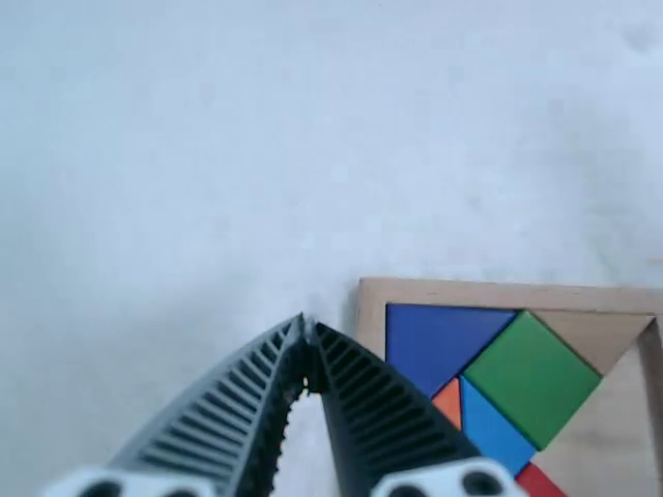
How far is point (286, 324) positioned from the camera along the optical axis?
126 mm

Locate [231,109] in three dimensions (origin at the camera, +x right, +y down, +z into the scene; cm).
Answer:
(-3.7, -5.6, 19.7)

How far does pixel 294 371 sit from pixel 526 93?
161mm

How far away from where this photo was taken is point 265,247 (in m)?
0.174

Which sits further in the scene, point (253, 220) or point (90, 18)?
point (90, 18)

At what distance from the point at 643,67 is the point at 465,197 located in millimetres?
110

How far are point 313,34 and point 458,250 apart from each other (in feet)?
0.384

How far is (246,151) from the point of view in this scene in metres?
0.190

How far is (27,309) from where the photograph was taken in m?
0.164

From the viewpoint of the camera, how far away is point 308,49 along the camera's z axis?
0.689ft

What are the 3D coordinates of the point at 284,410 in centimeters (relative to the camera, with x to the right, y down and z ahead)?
(-0.8, 3.7, 10.6)

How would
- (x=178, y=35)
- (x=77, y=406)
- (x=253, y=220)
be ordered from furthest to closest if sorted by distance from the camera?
(x=178, y=35)
(x=253, y=220)
(x=77, y=406)

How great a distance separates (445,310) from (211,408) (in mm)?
90

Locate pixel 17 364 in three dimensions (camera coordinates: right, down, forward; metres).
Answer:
(-0.101, 0.040, 0.157)

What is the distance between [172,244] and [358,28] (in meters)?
0.129

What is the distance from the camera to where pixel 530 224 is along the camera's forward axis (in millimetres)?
181

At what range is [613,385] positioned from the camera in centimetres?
15.7

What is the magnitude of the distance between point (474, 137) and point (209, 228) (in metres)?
0.114

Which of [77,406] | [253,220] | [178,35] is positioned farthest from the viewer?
[178,35]

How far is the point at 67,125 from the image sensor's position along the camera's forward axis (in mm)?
191

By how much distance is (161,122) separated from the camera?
193mm

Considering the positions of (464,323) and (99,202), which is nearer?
(464,323)

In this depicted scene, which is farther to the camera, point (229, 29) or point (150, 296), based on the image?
point (229, 29)
